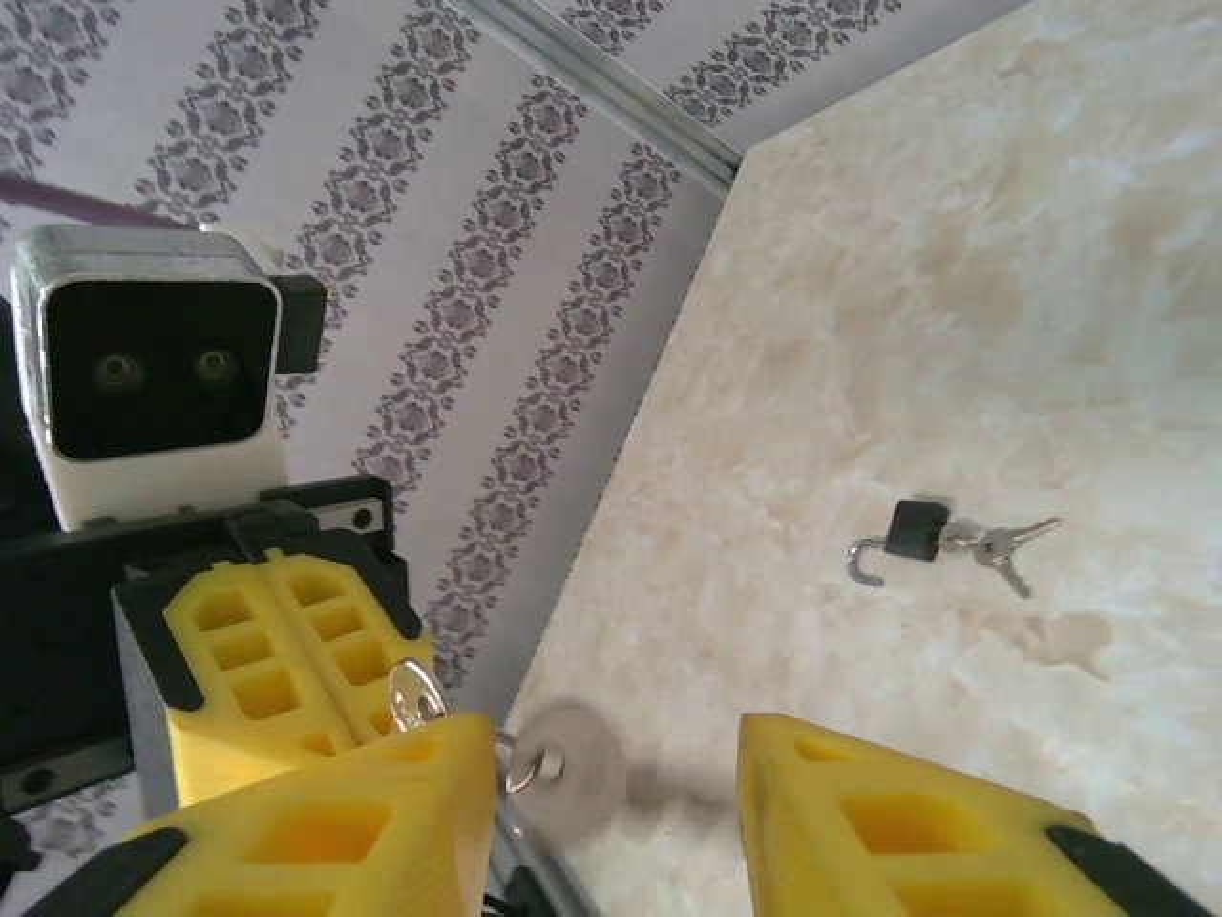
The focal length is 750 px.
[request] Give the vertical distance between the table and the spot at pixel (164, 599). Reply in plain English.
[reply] It's 33.2 centimetres up.
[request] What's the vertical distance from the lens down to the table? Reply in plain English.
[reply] It's 32.9 centimetres up.
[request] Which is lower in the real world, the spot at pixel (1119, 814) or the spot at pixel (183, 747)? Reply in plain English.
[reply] It's the spot at pixel (1119, 814).
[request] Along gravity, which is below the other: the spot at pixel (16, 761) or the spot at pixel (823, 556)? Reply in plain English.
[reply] It's the spot at pixel (823, 556).
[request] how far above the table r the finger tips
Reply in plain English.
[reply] The drop is 27.7 centimetres.
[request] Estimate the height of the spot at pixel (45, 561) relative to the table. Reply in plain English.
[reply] It's 35.5 centimetres up.
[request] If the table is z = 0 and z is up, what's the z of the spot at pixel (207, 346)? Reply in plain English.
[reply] Its height is 34.5 centimetres.
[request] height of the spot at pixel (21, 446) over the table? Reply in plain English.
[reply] Its height is 38.2 centimetres.
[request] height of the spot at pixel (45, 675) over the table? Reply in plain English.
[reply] Its height is 34.6 centimetres.
